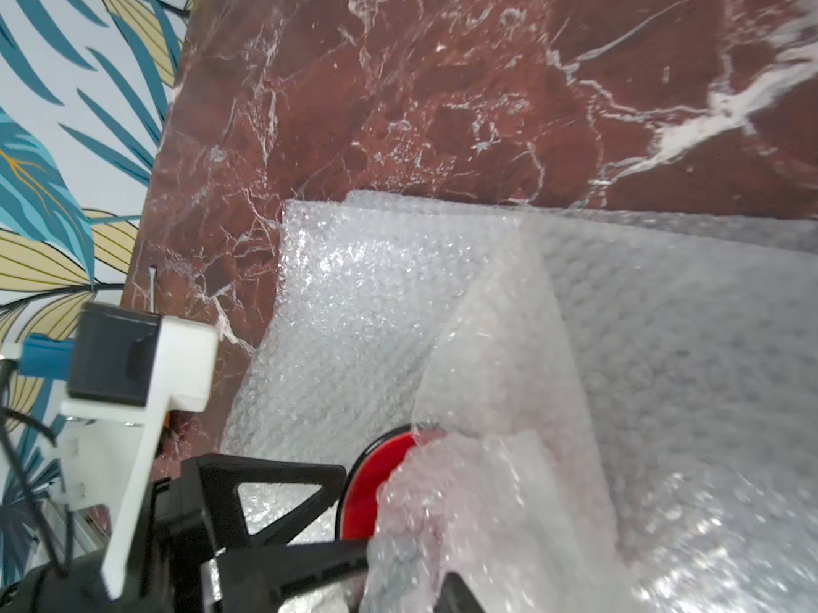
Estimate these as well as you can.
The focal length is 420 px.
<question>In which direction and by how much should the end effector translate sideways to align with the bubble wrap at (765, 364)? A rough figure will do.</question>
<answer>right 0.17 m</answer>
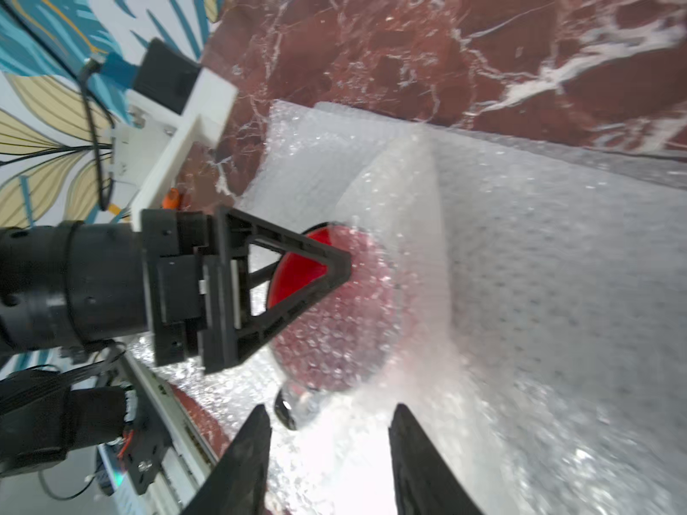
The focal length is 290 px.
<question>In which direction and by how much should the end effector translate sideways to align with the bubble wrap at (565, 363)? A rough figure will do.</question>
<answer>right 0.14 m</answer>
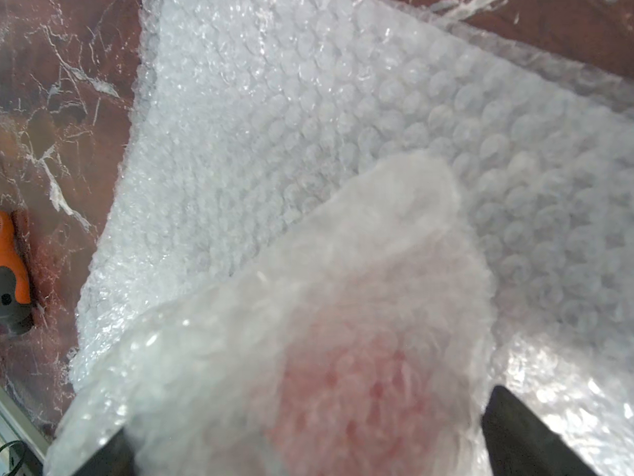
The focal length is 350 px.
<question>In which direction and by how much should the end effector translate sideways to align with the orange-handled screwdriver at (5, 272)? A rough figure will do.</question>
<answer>left 0.30 m</answer>
